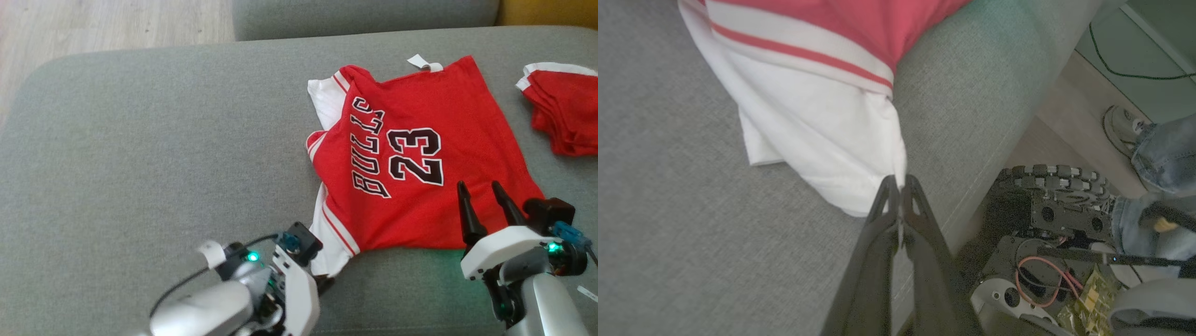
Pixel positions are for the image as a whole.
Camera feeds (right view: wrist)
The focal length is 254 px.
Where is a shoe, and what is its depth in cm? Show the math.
Pixel: (1122, 126)
Edge pixels: (1103, 116), (1138, 138)
Span in the image = √((1138 - 1103)² + (138 - 116)²) = 41 px
True span ≈ 11.7 cm
Distance = focal length × true span / span in the image = 254 × 11.7 / 41 = 72.5 cm
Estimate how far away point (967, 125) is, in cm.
19.0
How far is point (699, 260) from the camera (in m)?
0.118
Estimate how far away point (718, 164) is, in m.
0.129
